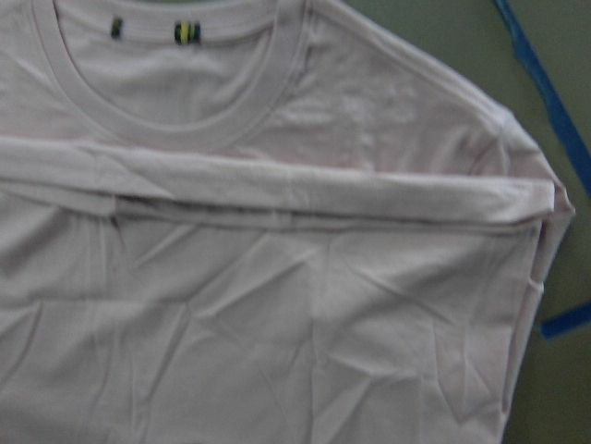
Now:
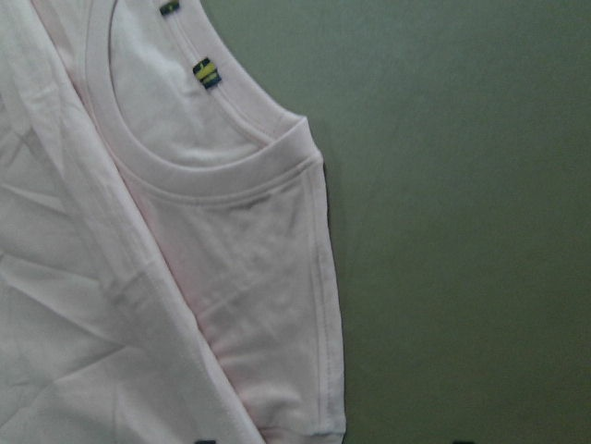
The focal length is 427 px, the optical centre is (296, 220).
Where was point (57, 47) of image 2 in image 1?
out of view
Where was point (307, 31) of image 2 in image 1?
out of view
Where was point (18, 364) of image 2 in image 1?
out of view
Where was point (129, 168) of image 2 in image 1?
out of view
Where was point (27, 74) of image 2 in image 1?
out of view
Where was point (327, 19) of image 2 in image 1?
out of view
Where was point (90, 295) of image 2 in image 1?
out of view
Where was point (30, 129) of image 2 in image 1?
out of view
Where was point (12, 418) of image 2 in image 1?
out of view
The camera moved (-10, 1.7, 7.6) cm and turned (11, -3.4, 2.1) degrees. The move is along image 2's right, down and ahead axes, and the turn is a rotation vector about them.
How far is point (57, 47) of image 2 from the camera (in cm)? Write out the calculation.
Same point in image 1: out of view, so can't triangulate
Depth by eye ≈ 27.1 cm
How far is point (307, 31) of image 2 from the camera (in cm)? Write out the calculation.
Same point in image 1: out of view, so can't triangulate
Depth by eye ≈ 22.7 cm
